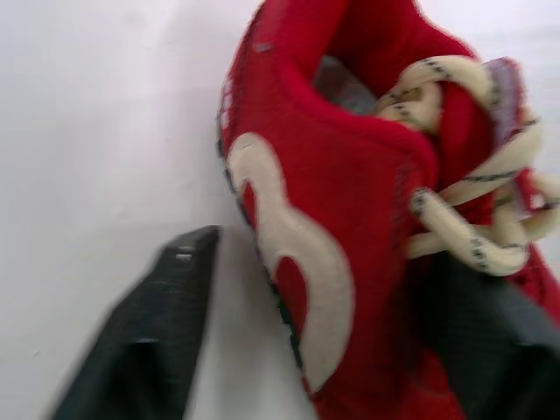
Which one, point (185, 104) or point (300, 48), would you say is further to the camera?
point (185, 104)

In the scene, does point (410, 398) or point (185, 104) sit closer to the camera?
point (410, 398)

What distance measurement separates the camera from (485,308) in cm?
6.2

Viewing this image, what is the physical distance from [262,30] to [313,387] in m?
0.083

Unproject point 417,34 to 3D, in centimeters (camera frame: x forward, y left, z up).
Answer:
(9.0, -3.6, 4.6)

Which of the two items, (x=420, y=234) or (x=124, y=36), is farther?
(x=124, y=36)

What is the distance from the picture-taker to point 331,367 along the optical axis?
0.075 metres

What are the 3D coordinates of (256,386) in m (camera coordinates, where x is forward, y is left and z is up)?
(0.092, 0.007, -0.048)

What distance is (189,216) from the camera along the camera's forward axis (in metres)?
0.104

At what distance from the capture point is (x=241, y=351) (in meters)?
0.093

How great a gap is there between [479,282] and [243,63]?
7.2 cm

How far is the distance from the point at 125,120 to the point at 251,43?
0.051 meters

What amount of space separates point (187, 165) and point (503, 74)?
0.086 metres

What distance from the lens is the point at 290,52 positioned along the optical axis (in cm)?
7.7

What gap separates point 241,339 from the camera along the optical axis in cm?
9.4

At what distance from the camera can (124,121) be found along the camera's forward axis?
10.8cm

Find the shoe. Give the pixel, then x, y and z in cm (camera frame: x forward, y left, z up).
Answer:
[351, 220], at (6.7, -1.4, -0.2)

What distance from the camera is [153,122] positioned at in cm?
11.0
